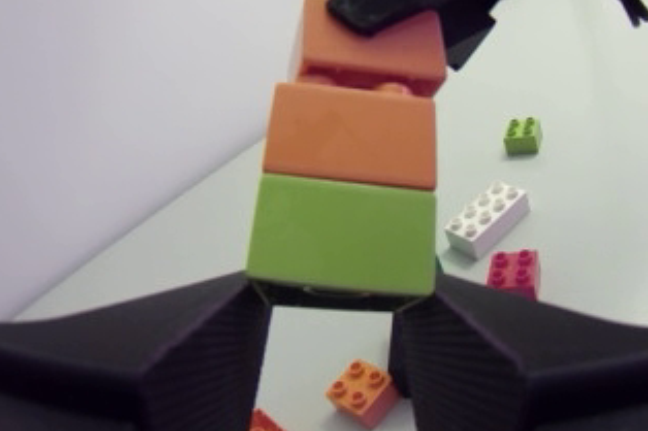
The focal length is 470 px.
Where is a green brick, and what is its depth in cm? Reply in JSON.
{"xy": [343, 236], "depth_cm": 8.1}
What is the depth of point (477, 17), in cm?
16.3
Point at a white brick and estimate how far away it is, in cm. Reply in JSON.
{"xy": [481, 215], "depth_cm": 33.1}
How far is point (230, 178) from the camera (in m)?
0.652
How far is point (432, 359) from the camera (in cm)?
7.9
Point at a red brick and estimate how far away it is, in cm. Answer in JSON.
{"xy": [510, 273], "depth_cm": 27.4}
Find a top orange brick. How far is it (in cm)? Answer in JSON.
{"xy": [372, 44], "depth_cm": 9.7}
